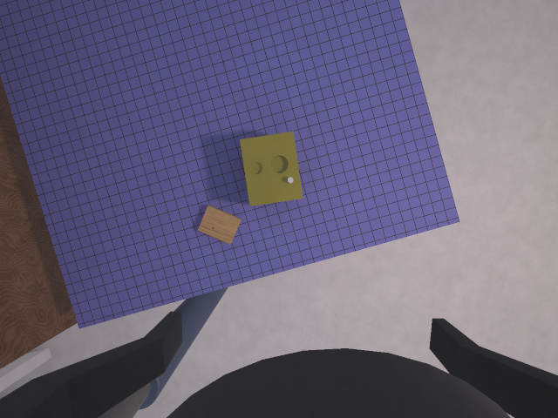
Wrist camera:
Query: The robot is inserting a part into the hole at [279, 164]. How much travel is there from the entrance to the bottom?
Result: 7 millimetres
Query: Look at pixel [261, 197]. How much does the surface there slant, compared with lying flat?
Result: 0°
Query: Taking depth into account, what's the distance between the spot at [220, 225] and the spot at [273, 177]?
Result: 138 millimetres
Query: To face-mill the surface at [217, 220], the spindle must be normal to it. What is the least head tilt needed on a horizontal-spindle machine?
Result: 90°
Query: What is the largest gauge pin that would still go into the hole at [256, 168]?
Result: 19 millimetres
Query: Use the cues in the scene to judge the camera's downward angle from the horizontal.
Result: 88°
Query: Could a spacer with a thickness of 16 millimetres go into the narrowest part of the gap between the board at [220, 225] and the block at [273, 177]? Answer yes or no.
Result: yes
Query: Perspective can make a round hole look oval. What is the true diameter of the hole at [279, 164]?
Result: 28 millimetres
